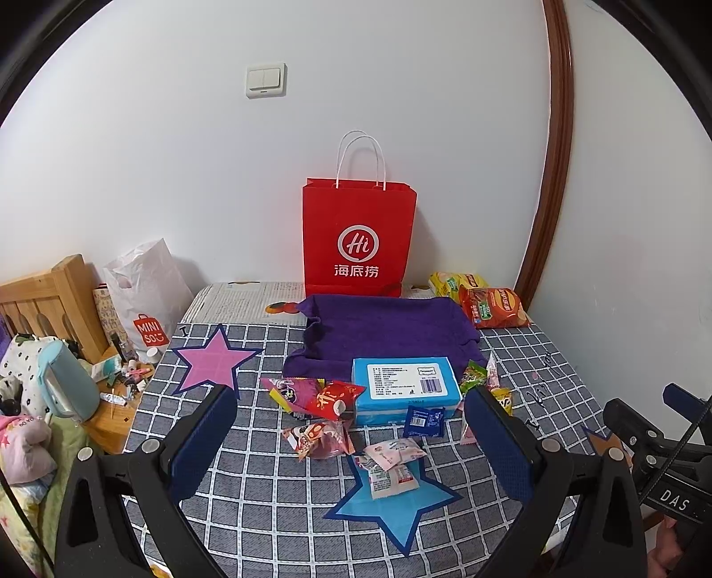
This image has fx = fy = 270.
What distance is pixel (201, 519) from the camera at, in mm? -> 219
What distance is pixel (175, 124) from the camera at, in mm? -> 430
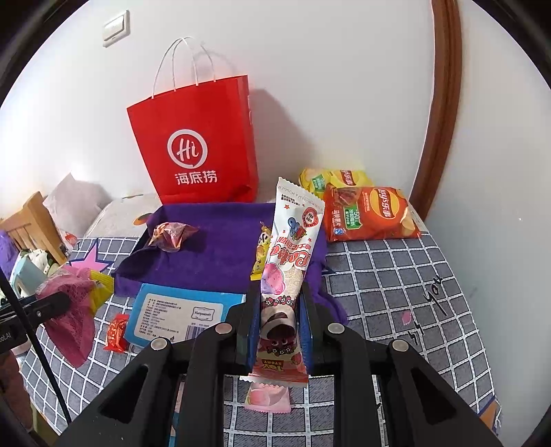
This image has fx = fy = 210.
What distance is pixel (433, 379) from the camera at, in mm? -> 43
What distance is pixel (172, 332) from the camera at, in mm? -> 199
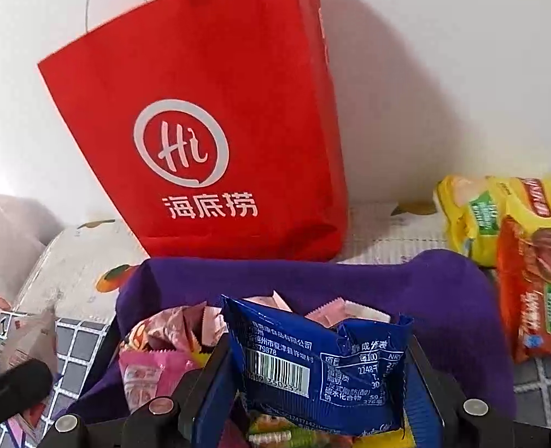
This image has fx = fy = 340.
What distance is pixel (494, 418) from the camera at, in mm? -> 59
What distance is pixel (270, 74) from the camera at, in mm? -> 202
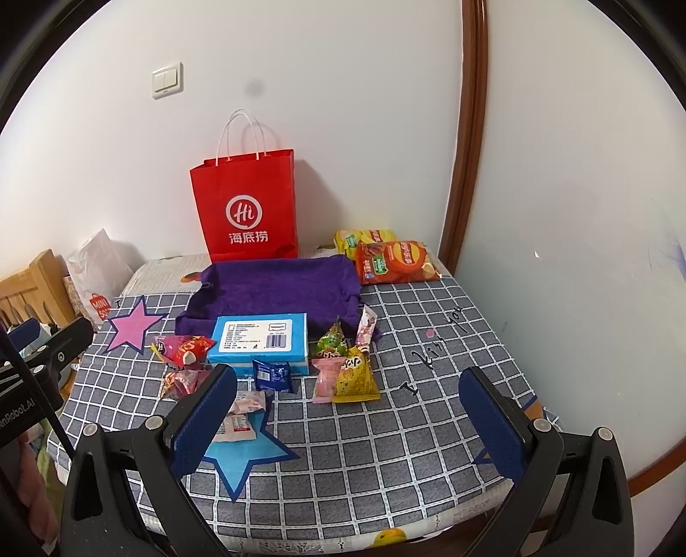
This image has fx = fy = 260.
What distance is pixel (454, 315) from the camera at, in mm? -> 519
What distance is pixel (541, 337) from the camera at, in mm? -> 472
